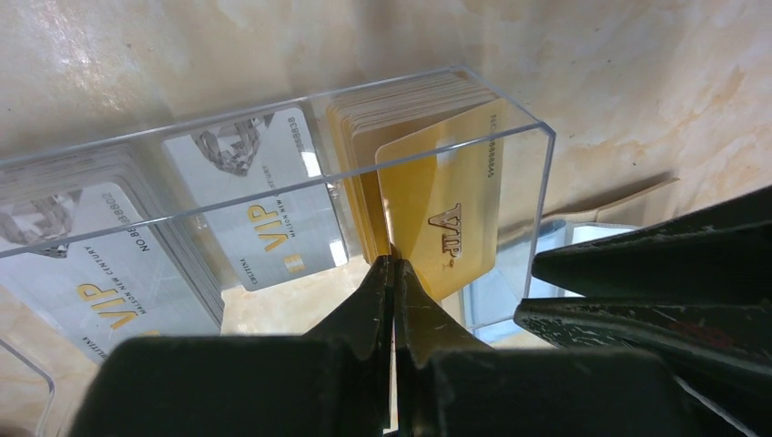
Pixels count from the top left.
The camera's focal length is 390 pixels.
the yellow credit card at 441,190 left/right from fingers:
0.7 inches right
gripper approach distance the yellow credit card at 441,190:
0.7 inches
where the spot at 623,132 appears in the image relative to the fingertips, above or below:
above
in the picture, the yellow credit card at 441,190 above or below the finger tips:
above
